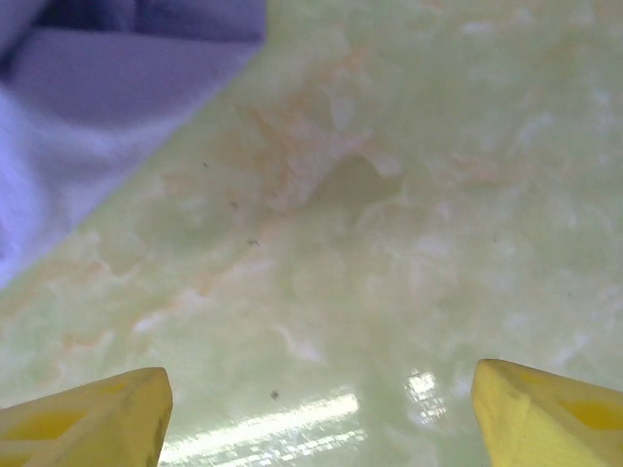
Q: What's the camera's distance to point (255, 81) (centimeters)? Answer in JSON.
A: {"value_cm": 17.3}
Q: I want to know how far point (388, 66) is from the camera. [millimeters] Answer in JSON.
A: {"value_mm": 175}
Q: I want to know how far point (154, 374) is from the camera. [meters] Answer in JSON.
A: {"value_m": 0.087}
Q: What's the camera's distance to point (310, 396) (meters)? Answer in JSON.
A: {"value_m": 0.177}
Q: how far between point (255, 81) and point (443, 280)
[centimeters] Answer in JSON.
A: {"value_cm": 12.7}
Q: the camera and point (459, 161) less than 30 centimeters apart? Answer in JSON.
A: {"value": true}
